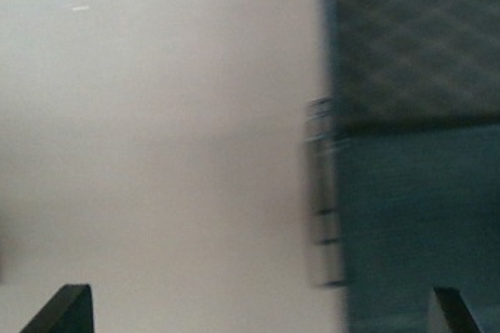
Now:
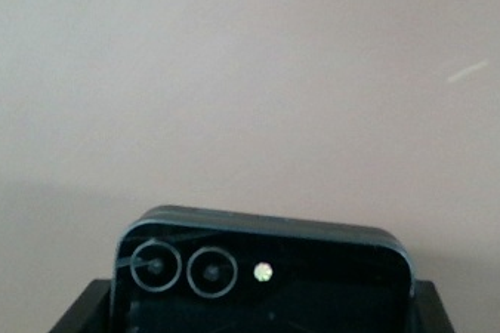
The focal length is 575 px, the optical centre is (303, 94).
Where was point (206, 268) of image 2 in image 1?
moved
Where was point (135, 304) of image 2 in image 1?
moved
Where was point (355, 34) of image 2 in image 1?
out of view
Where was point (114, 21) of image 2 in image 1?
out of view
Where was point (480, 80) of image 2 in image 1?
[98, 5]
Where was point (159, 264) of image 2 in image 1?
moved
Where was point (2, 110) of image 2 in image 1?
out of view
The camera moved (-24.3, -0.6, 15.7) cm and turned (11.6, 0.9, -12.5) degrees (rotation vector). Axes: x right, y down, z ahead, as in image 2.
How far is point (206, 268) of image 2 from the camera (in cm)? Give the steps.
Match in image 1: it moved, so can't triangulate
Estimated depth ≈ 13.1 cm
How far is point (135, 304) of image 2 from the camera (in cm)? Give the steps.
Match in image 1: it moved, so can't triangulate
Estimated depth ≈ 13.2 cm
